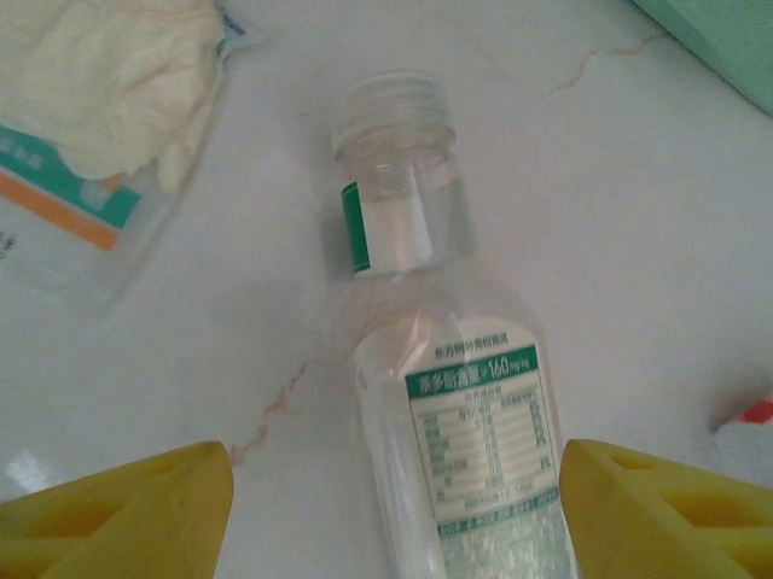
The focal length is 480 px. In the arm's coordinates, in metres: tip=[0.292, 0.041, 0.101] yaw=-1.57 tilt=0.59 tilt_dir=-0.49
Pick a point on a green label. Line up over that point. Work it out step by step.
Green label: pixel (449, 399)
Going straight down, the gripper lands at: (324, 398)
Error right in the image ≈ 0.023 m
Error up in the image ≈ 0.008 m
Image right, in the arm's axes = (cos(yaw), sin(yaw)) = (cos(-1.57), sin(-1.57)) = (0.001, -1.000)
Image up, in the arm's axes = (-sin(yaw), cos(yaw)) = (1.000, 0.001)
Move = error right · image right + error up · image up = 0.023 · (0.001, -1.000) + 0.008 · (1.000, 0.001) = (0.008, -0.023) m
New position = tip + move = (0.292, 0.041) + (0.008, -0.023) = (0.300, 0.018) m
Length of the move = √(0.008² + (-0.023)²) = 0.024 m
Already lined up (within 0.02 m)? 0.024 ≥ 0.02, so no
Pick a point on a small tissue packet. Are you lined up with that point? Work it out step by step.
Small tissue packet: pixel (85, 121)
Going straight down, the gripper lands at: (324, 398)
Error right in the image ≈ -0.079 m
Error up in the image ≈ 0.095 m
Image right, in the arm's axes = (cos(yaw), sin(yaw)) = (cos(-1.57), sin(-1.57)) = (0.001, -1.000)
Image up, in the arm's axes = (-sin(yaw), cos(yaw)) = (1.000, 0.001)
Move = error right · image right + error up · image up = -0.079 · (0.001, -1.000) + 0.095 · (1.000, 0.001) = (0.095, 0.079) m
New position = tip + move = (0.292, 0.041) + (0.095, 0.079) = (0.387, 0.120) m
Length of the move = √(0.095² + 0.079²) = 0.124 m
Lined up (within 0.02 m)? 0.124 ≥ 0.02, so no
